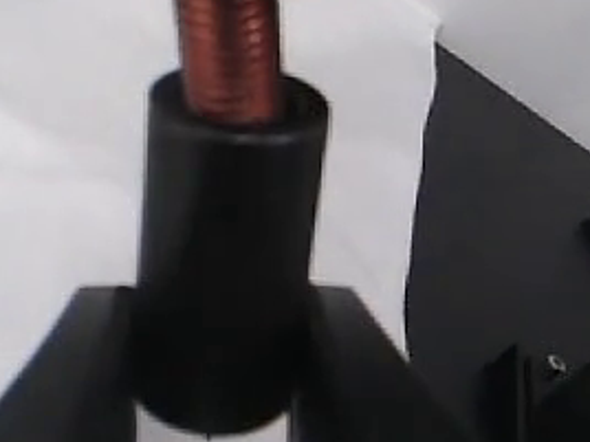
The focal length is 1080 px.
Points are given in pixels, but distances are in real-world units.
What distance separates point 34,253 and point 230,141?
0.27 m

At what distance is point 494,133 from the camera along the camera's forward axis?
621 millimetres

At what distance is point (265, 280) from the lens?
105 millimetres

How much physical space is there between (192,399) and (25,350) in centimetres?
22.9

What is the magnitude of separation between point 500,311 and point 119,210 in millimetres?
188

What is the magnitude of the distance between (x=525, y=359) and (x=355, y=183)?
10.3 cm

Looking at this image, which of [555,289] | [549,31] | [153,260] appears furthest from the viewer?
[549,31]

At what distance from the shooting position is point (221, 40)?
95mm

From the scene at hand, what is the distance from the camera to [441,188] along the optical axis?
21.33 inches

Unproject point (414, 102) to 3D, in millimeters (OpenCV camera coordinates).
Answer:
(65, -64, 589)

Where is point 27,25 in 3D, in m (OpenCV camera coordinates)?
(-0.110, -0.080, 0.434)

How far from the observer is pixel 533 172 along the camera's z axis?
613 mm

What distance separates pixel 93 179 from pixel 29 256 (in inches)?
2.03

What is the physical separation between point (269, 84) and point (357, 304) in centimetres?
2.5

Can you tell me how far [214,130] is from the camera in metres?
0.10

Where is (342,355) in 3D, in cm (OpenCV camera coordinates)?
(0.4, 1.2, 10.0)

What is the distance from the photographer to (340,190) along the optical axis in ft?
1.60

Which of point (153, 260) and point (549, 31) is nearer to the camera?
point (153, 260)

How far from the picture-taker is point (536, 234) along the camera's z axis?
22.23 inches

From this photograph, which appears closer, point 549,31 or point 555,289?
point 555,289

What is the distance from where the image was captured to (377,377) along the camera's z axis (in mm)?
97

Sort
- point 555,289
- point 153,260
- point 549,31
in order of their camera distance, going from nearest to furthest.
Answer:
point 153,260, point 555,289, point 549,31
